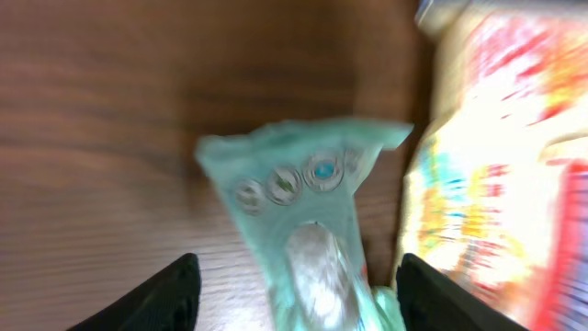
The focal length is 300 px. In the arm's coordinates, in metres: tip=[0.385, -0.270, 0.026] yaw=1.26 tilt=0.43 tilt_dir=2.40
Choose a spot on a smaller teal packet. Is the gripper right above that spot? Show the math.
Smaller teal packet: at (309, 211)
Spot straight below the gripper: (286, 256)
Error right in the image ~ 0.008 m
Error up in the image ~ 0.016 m
Image right, in the arm's axes = (cos(yaw), sin(yaw)) = (cos(1.26), sin(1.26)) = (0.306, 0.952)
Image up, in the arm's axes = (-sin(yaw), cos(yaw)) = (-0.952, 0.306)
Move = error right * image right + error up * image up = 0.008 * (0.306, 0.952) + 0.016 * (-0.952, 0.306) = (-0.013, 0.013) m
New position = tip + move = (0.385, -0.270) + (-0.013, 0.013) = (0.372, -0.257) m
Distance to move = sqrt((-0.013)**2 + 0.013**2) = 0.018 m
Lined up (within 0.02 m)? 0.018 < 0.02, so yes
